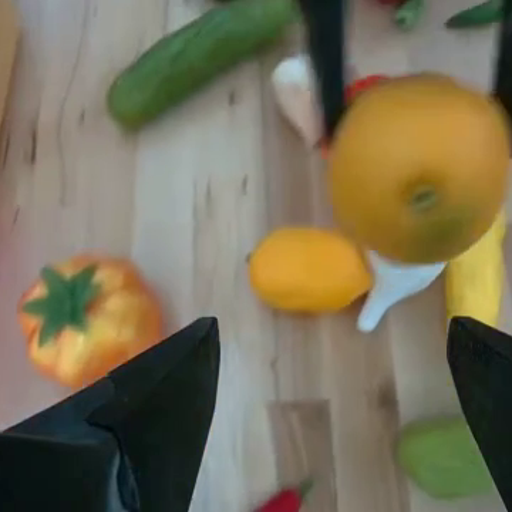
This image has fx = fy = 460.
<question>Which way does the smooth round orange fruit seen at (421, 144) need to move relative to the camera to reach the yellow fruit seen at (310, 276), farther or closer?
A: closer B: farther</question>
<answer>B: farther</answer>
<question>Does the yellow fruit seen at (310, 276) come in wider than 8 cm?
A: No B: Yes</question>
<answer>A: No</answer>
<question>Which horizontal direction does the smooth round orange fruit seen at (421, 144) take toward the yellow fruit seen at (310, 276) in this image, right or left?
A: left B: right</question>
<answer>A: left</answer>
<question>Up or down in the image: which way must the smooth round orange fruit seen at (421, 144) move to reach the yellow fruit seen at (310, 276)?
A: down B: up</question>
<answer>A: down</answer>
